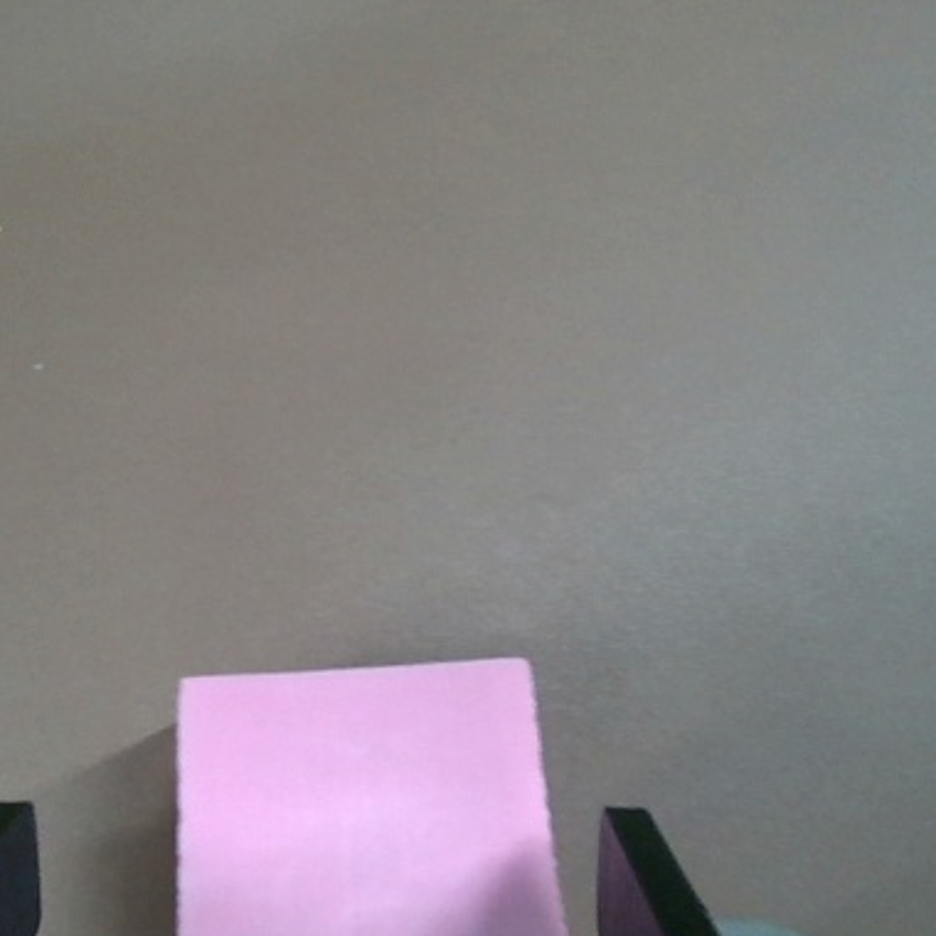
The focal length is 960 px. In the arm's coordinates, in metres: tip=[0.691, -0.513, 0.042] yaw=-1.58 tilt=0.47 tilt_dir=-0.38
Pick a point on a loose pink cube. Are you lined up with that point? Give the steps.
Loose pink cube: at (365, 863)
Spot straight below the gripper: (317, 861)
Offset right in the image ≈ 0.006 m
Offset up in the image ≈ 0.000 m
Image right, in the arm's axes = (cos(yaw), sin(yaw)) = (cos(-1.58), sin(-1.58)) = (-0.009, -1.000)
Image up, in the arm's axes = (-sin(yaw), cos(yaw)) = (1.000, -0.009)
Move = offset right * image right + offset up * image up = 0.006 * (-0.009, -1.000) + 0.000 * (1.000, -0.009) = (0.000, -0.006) m
New position = tip + move = (0.691, -0.513) + (0.000, -0.006) = (0.691, -0.519) m
Length of the move = sqrt(0.000^2 + (-0.006)^2) = 0.006 m
Lined up (within 0.02 m)? 0.006 < 0.02, so yes
